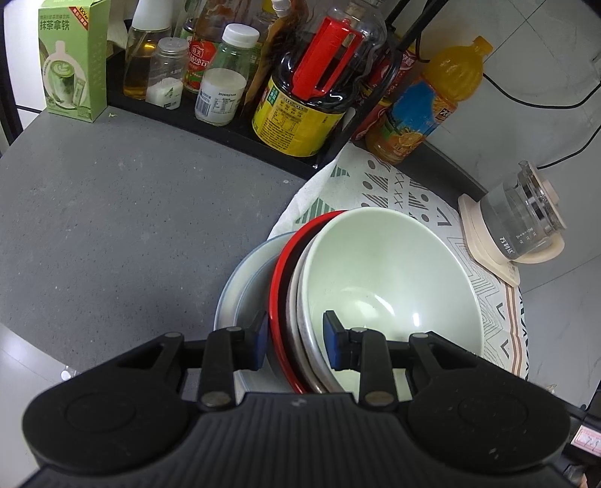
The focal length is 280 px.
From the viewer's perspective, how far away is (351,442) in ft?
0.15

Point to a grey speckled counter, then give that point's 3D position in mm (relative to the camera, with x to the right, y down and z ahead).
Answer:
(132, 225), at (-162, -24, 239)

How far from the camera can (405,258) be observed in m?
0.21

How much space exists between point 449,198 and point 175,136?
1.638ft

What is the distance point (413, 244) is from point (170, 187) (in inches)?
9.62

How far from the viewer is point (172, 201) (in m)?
0.27

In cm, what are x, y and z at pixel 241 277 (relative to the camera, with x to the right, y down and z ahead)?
(-4.3, 2.0, 21.3)

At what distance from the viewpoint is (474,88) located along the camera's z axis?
0.30 meters

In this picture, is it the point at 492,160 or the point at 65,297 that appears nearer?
the point at 65,297

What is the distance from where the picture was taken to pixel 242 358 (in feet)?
0.34

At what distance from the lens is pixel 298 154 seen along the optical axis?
1.068 ft

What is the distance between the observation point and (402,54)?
21.9cm

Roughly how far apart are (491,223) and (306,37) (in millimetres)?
439

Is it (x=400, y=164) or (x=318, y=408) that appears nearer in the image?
(x=318, y=408)

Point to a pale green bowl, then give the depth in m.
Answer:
(387, 278), 0.219 m

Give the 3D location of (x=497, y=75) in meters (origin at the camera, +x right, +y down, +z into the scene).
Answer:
(0.347, -0.305, 0.319)

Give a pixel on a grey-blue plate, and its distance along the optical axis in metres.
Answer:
[237, 285], 0.209 metres

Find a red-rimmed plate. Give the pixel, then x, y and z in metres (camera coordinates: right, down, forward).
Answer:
[282,270], at (-0.009, 0.011, 0.158)

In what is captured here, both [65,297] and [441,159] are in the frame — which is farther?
[441,159]

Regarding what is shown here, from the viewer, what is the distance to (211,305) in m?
0.24

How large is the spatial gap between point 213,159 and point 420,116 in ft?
0.99
